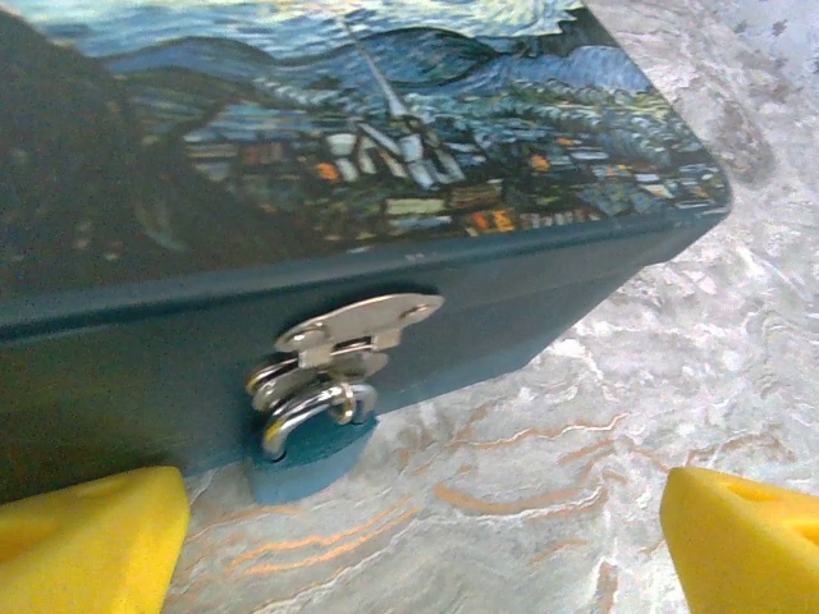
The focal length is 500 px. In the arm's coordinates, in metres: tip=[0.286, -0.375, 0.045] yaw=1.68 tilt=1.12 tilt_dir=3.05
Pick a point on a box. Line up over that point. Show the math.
Box: pixel (385, 192)
Going straight down, the gripper lands at: (376, 528)
Offset right in the picture ≈ -0.025 m
Offset up in the picture ≈ 0.022 m
Picture right, in the arm's axes = (cos(yaw), sin(yaw)) = (cos(1.68), sin(1.68)) = (-0.109, 0.994)
Picture up, in the arm's axes = (-sin(yaw), cos(yaw)) = (-0.994, -0.109)
Move = offset right * picture right + offset up * picture up = -0.025 * (-0.109, 0.994) + 0.022 * (-0.994, -0.109) = (-0.019, -0.027) m
Target = tip + move = (0.286, -0.375) + (-0.019, -0.027) = (0.267, -0.402) m
Length of the move = sqrt((-0.019)^2 + (-0.027)^2) = 0.033 m
Lined up before moving (within 0.02 m)? 0.033 >= 0.02, so no
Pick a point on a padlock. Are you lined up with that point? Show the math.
Padlock: pixel (314, 464)
Going straight down, the gripper lands at: (376, 528)
Offset right in the picture ≈ -0.020 m
Offset up in the picture ≈ 0.005 m
Picture right, in the arm's axes = (cos(yaw), sin(yaw)) = (cos(1.68), sin(1.68)) = (-0.109, 0.994)
Picture up, in the arm's axes = (-sin(yaw), cos(yaw)) = (-0.994, -0.109)
Move = offset right * picture right + offset up * picture up = -0.020 * (-0.109, 0.994) + 0.005 * (-0.994, -0.109) = (-0.003, -0.020) m
Target = tip + move = (0.286, -0.375) + (-0.003, -0.020) = (0.283, -0.395) m
Length of the move = sqrt((-0.003)^2 + (-0.020)^2) = 0.02022 m
Lined up (within 0.02 m)? 0.02022 >= 0.02, so no
